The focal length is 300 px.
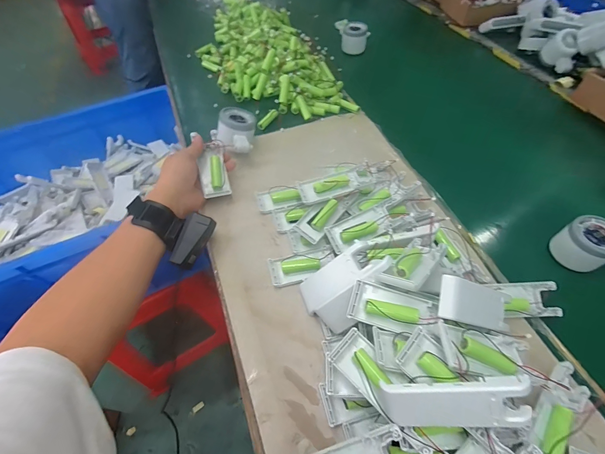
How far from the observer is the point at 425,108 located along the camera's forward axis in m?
1.110

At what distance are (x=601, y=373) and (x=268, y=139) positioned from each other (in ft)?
3.558

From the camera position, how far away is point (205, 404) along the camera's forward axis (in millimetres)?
967

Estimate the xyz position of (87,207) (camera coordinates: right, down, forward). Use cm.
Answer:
(-44.9, -4.1, 62.0)

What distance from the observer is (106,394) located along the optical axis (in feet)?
3.067

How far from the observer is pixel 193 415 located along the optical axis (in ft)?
3.131

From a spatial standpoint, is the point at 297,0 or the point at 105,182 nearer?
the point at 105,182

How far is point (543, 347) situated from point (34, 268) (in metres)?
0.726

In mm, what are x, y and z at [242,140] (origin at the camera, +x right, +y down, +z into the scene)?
(-95, -138, 472)

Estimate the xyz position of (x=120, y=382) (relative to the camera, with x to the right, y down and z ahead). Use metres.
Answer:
(-0.588, 0.502, 0.959)

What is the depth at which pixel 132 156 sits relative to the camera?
0.752m

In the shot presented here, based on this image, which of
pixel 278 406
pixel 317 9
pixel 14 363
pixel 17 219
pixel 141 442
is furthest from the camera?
pixel 317 9

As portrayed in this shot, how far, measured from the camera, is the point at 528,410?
21.6 cm

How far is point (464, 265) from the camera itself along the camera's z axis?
0.380 metres

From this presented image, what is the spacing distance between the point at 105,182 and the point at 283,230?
470 millimetres

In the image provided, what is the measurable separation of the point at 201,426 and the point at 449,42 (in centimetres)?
143.4

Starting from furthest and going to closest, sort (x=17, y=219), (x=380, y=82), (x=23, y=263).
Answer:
(x=380, y=82), (x=17, y=219), (x=23, y=263)

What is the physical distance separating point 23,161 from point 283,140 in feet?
2.171

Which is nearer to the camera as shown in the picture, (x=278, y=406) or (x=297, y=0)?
(x=278, y=406)

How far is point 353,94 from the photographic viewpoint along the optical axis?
4.146 ft

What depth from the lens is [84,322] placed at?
26.7cm

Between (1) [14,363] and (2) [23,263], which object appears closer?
(1) [14,363]

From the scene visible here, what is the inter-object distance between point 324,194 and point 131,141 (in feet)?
2.036
